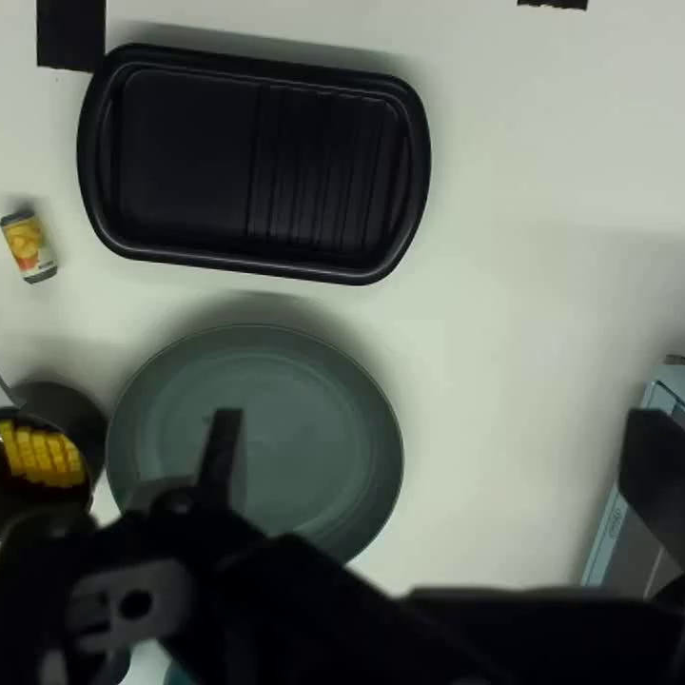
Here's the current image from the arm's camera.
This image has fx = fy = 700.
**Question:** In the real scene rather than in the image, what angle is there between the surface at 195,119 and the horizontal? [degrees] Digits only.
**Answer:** 2

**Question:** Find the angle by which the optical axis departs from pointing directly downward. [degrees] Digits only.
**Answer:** 20

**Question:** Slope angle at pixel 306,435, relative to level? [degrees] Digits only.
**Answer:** 3

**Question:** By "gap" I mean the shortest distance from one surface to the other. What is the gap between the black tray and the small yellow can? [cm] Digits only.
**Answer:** 4

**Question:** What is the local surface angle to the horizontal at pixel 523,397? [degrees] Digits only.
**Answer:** 0

